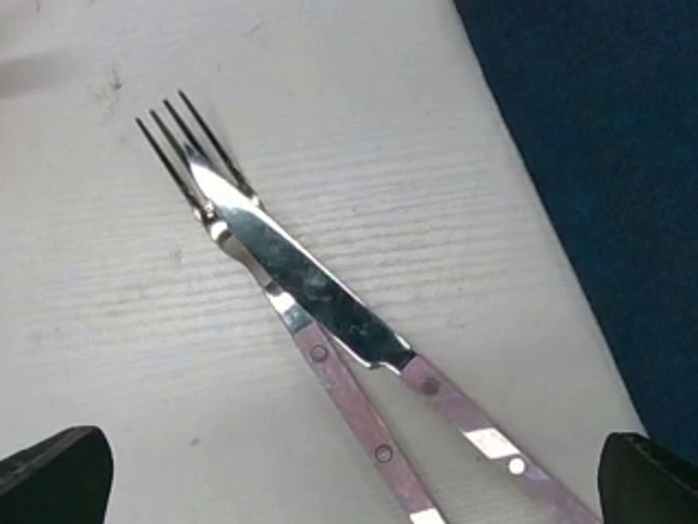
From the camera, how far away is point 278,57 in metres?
0.346

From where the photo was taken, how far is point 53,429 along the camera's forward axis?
33.9 cm

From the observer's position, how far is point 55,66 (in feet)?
1.145

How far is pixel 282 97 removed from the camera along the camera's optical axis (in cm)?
34.4

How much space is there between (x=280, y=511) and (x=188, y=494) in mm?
37

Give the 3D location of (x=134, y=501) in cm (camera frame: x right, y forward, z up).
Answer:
(-8.6, 33.6, -9.5)

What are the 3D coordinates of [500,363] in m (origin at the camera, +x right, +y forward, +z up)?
(0.060, 0.333, -0.040)

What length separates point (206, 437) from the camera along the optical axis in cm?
33.6

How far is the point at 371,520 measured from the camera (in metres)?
0.331

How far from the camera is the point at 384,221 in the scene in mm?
339

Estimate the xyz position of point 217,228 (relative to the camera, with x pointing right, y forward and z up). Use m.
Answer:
(-0.051, 0.341, 0.013)

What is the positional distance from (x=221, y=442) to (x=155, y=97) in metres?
0.138

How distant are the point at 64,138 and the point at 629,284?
23.0 centimetres

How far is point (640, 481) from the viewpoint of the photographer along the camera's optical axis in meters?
0.123

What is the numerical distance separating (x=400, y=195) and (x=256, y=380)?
9.2 centimetres

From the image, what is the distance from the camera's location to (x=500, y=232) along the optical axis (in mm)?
337

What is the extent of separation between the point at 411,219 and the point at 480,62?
67 millimetres

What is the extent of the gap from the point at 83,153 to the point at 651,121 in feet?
0.733
